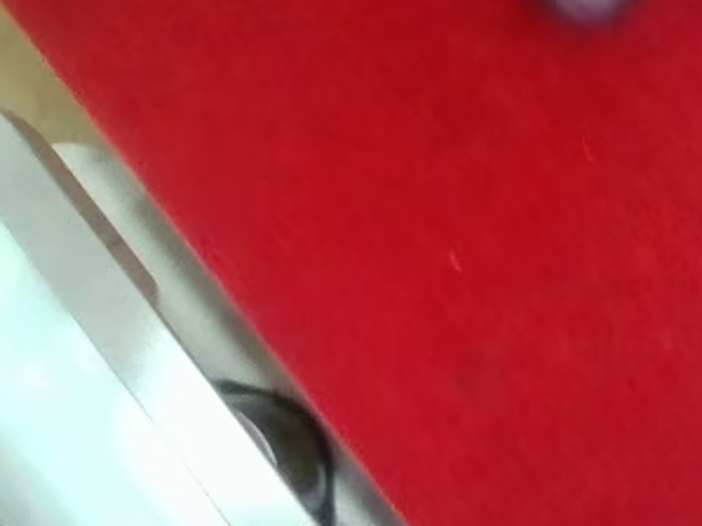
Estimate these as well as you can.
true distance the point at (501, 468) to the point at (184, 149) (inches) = 5.9
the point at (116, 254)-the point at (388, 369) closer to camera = point at (388, 369)
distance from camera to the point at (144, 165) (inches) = 19.5
